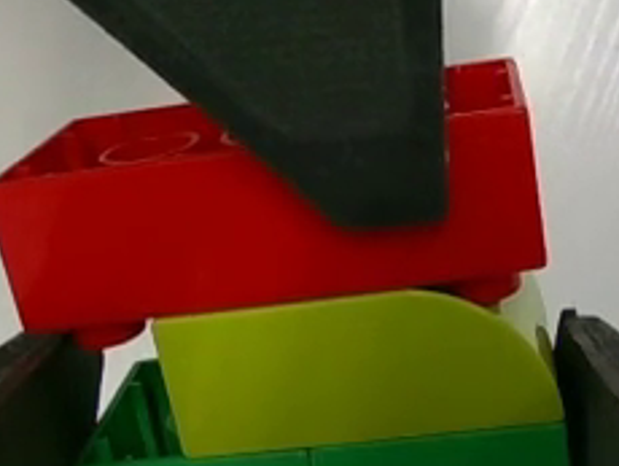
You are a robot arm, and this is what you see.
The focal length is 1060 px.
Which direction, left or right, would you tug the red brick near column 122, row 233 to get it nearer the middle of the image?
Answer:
right
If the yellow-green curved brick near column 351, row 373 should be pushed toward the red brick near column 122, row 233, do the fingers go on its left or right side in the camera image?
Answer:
right
